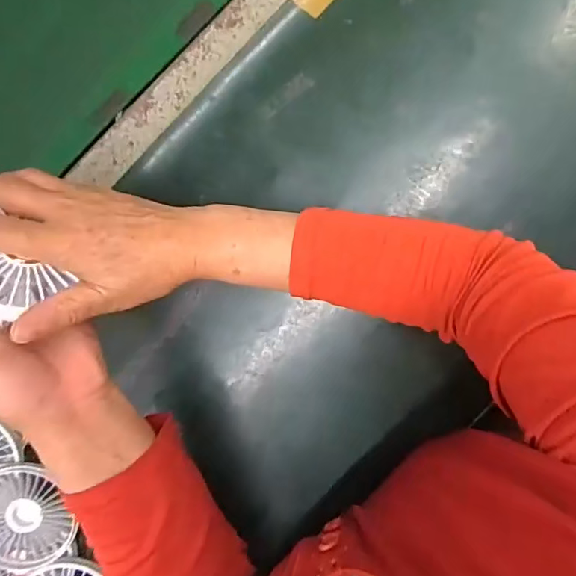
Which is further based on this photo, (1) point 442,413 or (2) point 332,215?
(1) point 442,413

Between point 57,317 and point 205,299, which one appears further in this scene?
point 205,299

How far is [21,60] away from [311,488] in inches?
18.89

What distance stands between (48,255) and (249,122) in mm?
188

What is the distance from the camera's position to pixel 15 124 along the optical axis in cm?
50.6

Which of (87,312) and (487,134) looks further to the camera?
(487,134)

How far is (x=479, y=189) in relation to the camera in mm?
403

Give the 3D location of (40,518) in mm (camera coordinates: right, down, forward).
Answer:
(-210, 197, 479)

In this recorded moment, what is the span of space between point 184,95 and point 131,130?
57 mm

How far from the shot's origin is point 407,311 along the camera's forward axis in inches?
13.75

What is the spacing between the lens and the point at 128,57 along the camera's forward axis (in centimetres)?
47.7

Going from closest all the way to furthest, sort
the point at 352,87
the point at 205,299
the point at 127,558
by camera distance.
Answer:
1. the point at 127,558
2. the point at 352,87
3. the point at 205,299

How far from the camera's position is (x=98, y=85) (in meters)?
0.49

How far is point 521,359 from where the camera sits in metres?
0.27

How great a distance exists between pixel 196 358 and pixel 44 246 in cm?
18.3

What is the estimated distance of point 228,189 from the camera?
0.43 m

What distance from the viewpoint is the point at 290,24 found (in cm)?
40.1

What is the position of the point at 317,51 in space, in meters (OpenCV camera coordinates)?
(0.025, -0.200, 0.404)

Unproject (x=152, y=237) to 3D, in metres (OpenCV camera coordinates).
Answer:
(-0.088, -0.035, 0.342)

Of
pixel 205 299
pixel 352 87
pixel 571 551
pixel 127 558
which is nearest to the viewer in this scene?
pixel 571 551

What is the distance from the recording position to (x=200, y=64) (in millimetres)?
422

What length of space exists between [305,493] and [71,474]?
0.19 m

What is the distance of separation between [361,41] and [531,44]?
141mm
